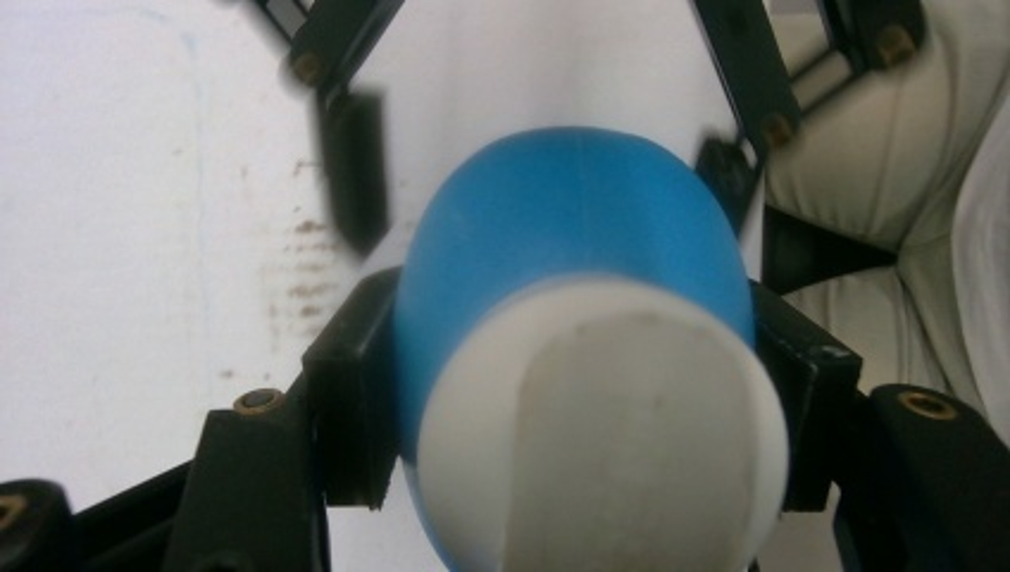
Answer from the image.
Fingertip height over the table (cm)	16
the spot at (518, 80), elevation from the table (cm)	0
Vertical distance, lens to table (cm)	27
